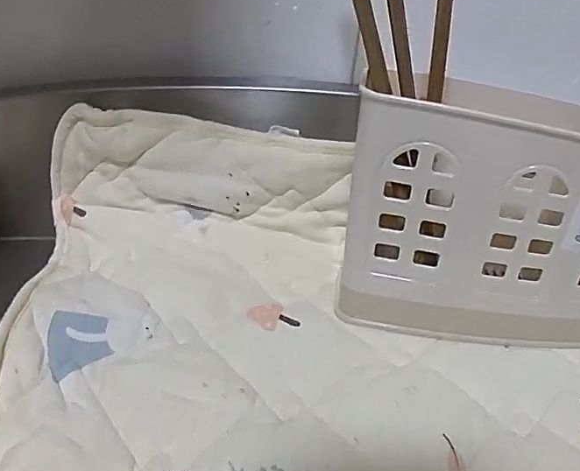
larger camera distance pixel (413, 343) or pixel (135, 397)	pixel (413, 343)
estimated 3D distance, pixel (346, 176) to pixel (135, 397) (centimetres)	19.5
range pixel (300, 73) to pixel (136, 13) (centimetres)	13.1
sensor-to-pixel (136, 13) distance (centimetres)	36.1
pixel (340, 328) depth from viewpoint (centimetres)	31.7
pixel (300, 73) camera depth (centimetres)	38.1
